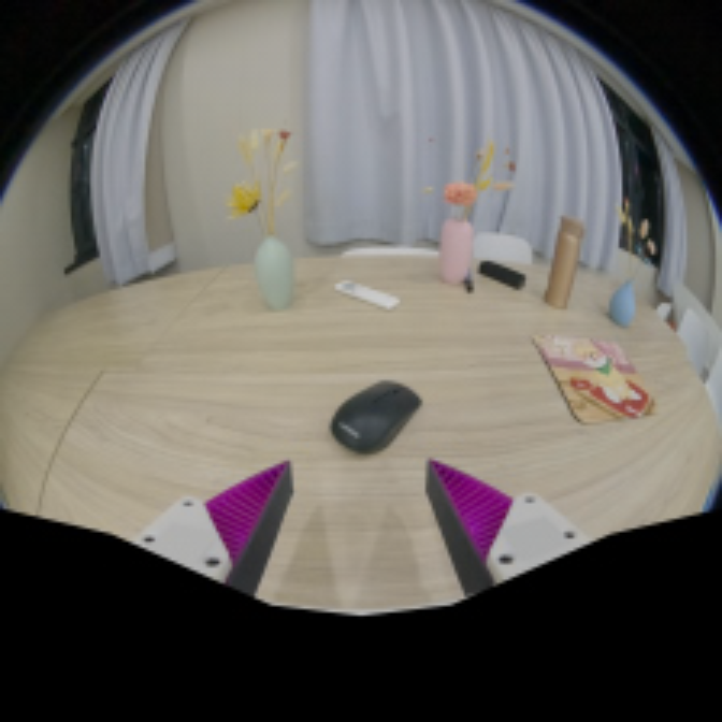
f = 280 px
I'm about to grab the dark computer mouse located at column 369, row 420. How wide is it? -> 5.8 centimetres
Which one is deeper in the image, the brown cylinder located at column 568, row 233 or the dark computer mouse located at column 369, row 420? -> the brown cylinder
